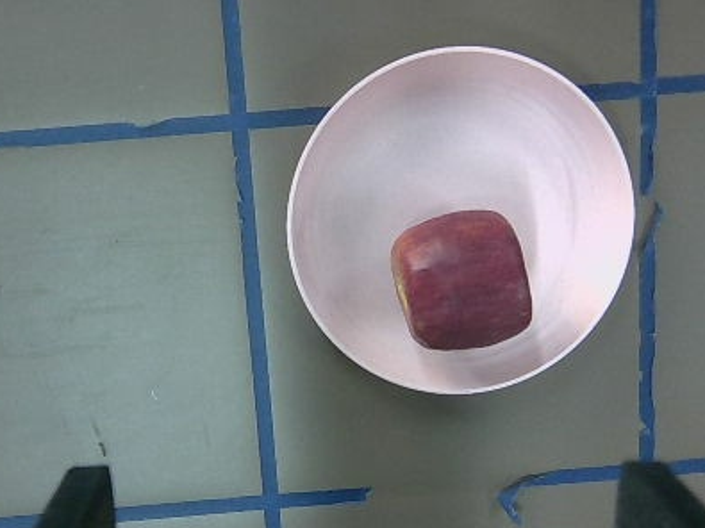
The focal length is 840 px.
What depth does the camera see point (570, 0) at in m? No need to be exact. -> About 0.49 metres.
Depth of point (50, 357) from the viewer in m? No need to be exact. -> Estimated at 0.49 metres.
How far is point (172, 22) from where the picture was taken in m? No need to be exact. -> Roughly 0.47 metres.
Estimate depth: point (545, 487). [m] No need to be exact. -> Looks like 0.53 metres.
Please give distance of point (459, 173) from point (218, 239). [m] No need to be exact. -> About 0.15 metres.
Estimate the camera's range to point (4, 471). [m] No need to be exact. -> Looks like 0.50 metres.
